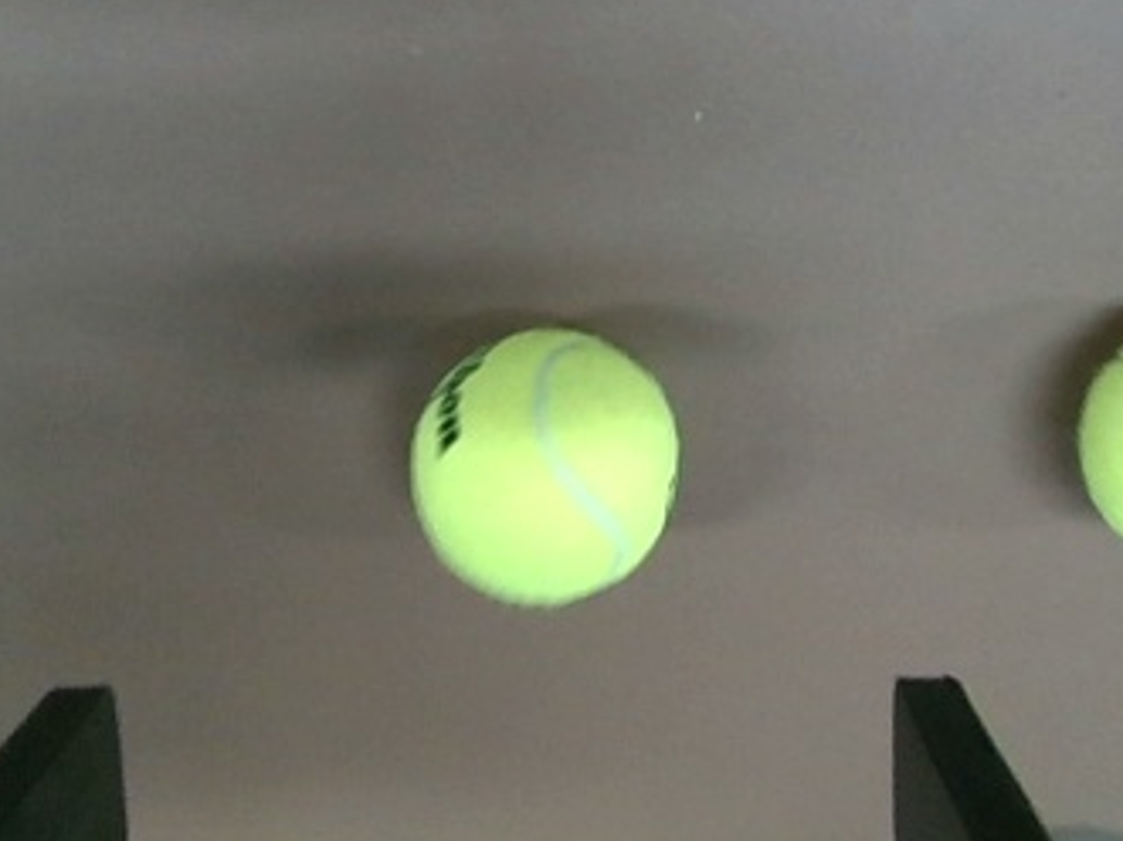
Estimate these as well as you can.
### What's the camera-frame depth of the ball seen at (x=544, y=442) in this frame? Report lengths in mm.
305mm

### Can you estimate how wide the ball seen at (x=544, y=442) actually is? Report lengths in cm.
6.4cm

